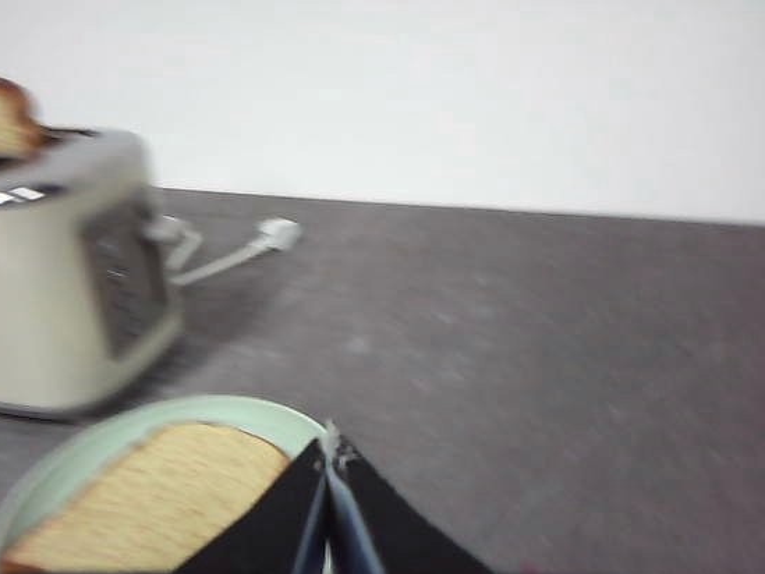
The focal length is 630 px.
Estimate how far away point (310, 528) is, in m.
0.10
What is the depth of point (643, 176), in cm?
70.0
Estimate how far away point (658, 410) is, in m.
0.43
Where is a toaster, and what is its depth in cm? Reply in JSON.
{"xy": [27, 300], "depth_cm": 39.5}
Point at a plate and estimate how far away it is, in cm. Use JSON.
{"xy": [55, 479], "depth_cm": 37.9}
